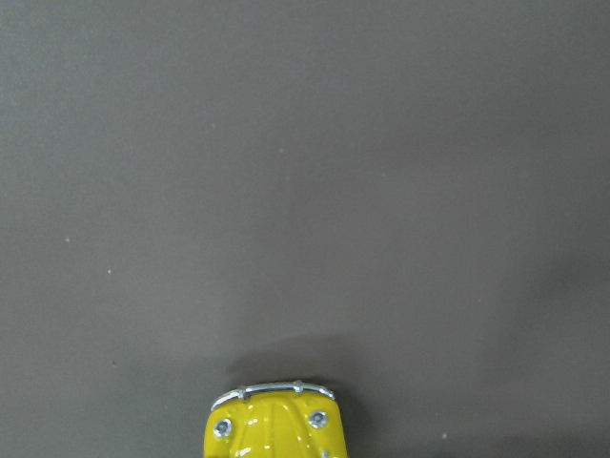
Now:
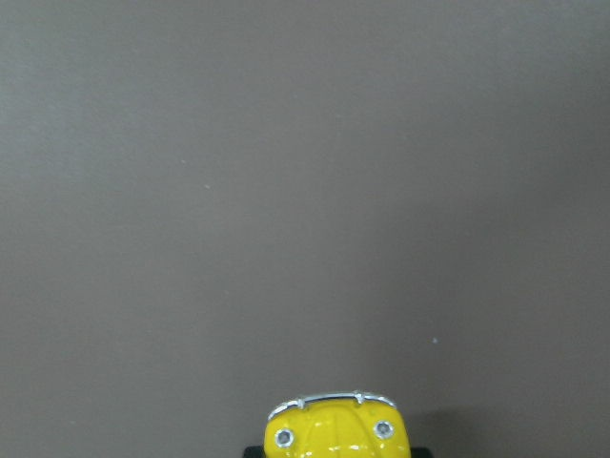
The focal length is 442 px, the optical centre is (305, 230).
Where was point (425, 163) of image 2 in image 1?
[415, 210]
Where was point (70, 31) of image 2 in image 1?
out of view
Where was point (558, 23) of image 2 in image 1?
out of view
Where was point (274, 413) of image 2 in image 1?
moved
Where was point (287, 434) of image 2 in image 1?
moved
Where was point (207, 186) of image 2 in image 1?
[109, 273]
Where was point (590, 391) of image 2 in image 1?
out of view
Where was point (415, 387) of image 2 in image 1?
out of view
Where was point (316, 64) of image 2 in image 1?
[240, 74]
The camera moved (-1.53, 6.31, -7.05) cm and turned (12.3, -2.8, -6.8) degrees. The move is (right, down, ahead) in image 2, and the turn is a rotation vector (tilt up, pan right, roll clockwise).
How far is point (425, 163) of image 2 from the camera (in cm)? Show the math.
Match in image 1: (415, 210)
Lens distortion: small
Corrected for the turn = (415, 210) rotated by (-12.3, 2.8, 6.8) degrees = (436, 321)
Shift in y = 321 − 163 = 158 px
Pixels from centre = 321 − 230 = 91 px
Depth = (focal length × move down − pixels from centre × move ahead) / shift = (442 × 6.31 − 91 × (-7.05)) / 158 = (2789.02 − (-641.55)) / 158 = 3430.57 / 158 = 21.7 cm
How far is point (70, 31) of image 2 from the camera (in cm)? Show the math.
Match in image 1: out of view, so can't triangulate
Depth by eye ≈ 23.1 cm
